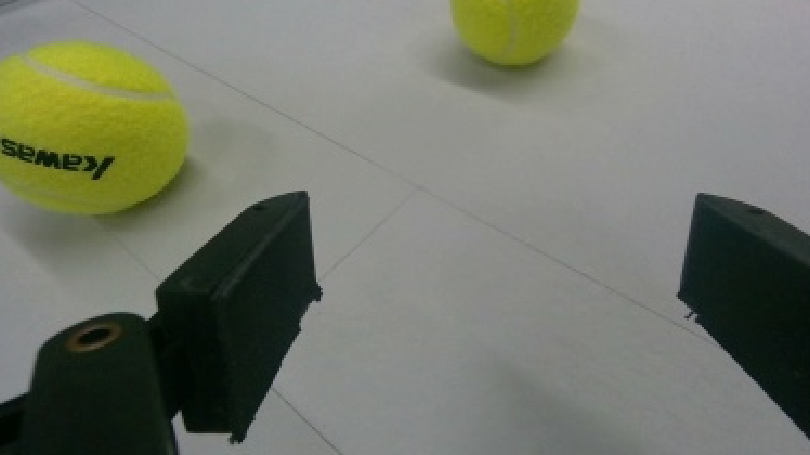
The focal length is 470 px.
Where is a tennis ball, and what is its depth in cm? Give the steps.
Location: (92, 131)
Endpoints: (92, 44), (92, 213)
Span in pixels = 213 − 44 = 169 px
True span ≈ 6.2 cm
Depth = focal length × true span / span in pixels = 470 × 6.2 / 169 = 17.2 cm
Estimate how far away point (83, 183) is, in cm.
16.4
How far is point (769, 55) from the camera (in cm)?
25.8
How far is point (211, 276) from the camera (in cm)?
6.7
